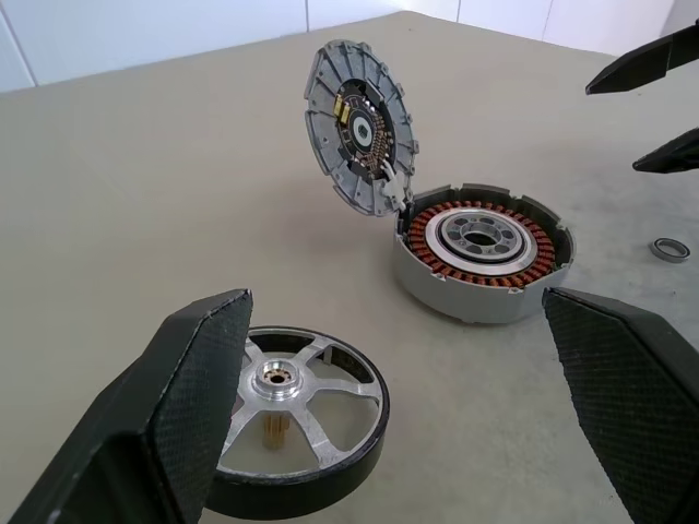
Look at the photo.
In this picture, how far from the camera is pixel (389, 349)? I need it in cm.
Answer: 20.0 centimetres
What's the distance from my viewpoint to the spoked rotor near (293, 408)? I need it in cm.
Answer: 14.3 centimetres
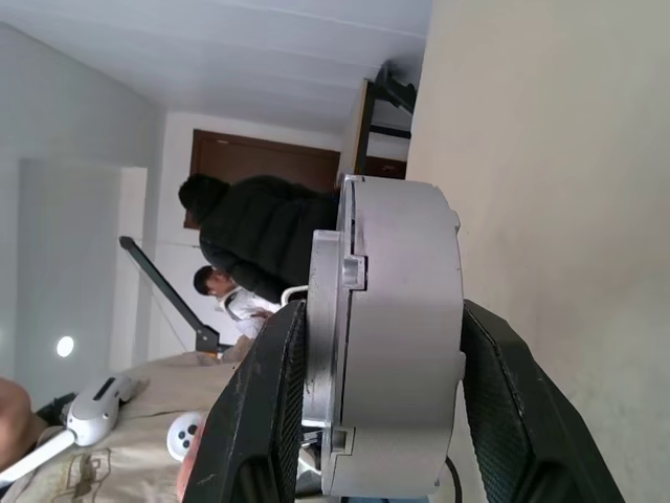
In this picture, how far from the camera is pixel (341, 300)? I need it in cm.
Answer: 8.2 centimetres
What's the distance from my viewpoint to the motor housing near (392, 335)? I need it in cm.
Answer: 8.1 centimetres
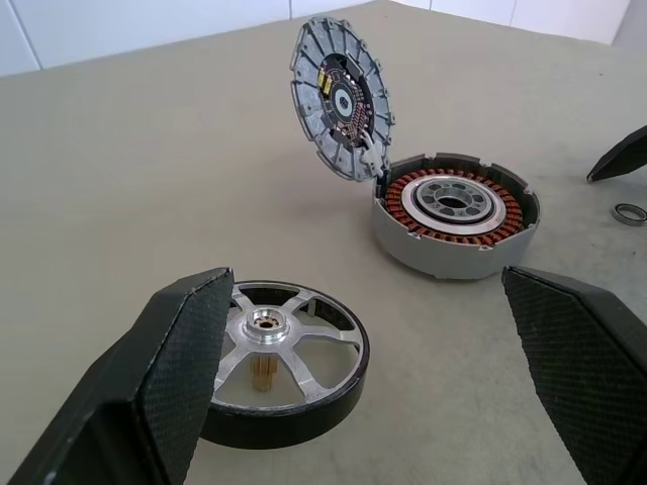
In this picture, how far from the camera is the spoked rotor near (284, 349)? I need it in cm.
Answer: 14.7 centimetres
What's the distance from my viewpoint to pixel (308, 387)? I need it in cm.
Answer: 13.4 centimetres
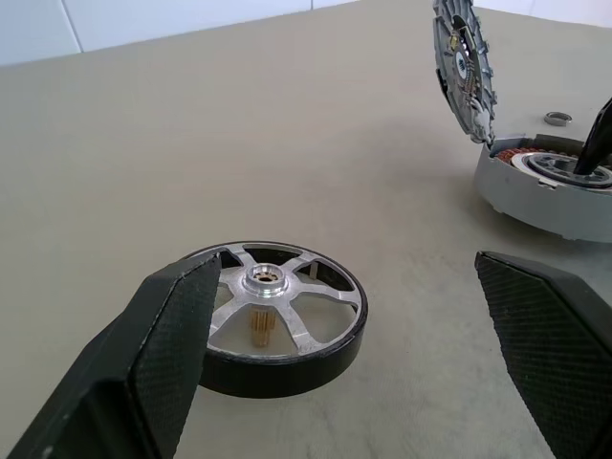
In this picture, how far from the camera is pixel (580, 242)? I need it in cm.
Answer: 20.8 centimetres
What's the distance from my viewpoint to pixel (575, 416)? I need it in cm.
Answer: 6.5 centimetres
